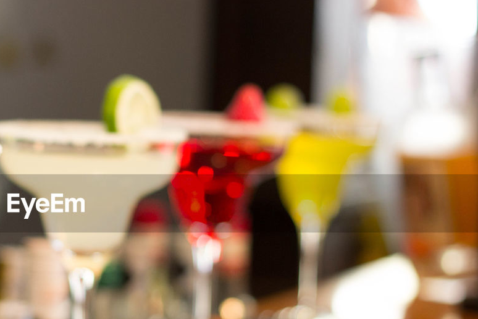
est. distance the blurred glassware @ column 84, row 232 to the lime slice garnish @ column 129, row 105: 7.7 cm
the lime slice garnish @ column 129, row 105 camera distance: 80.3 cm
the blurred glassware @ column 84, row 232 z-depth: 81.5 cm
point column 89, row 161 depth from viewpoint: 78.4 cm
